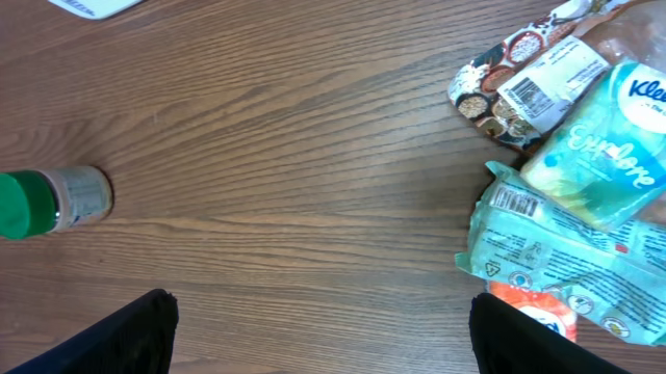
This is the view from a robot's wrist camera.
Going 10 cm along the direction the fingers point: short of the bottle located at (x=58, y=198) still? Answer: Yep
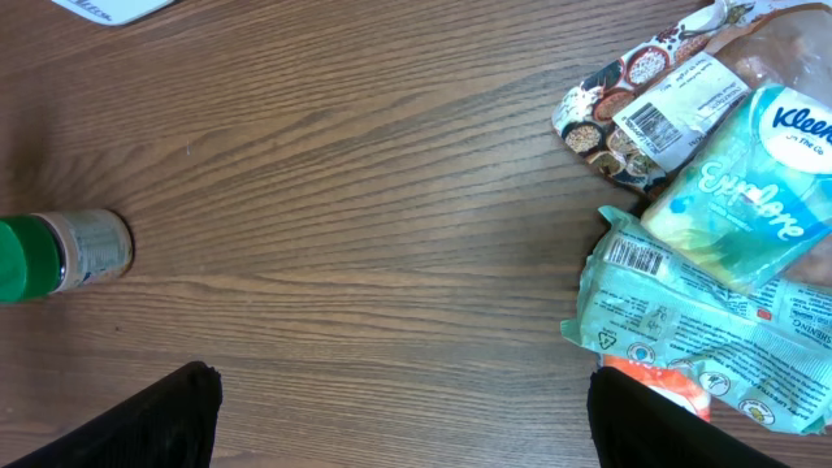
Going 10 cm along the direction the fingers point: short of the bottle located at (x=68, y=247) still? Answer: Yep
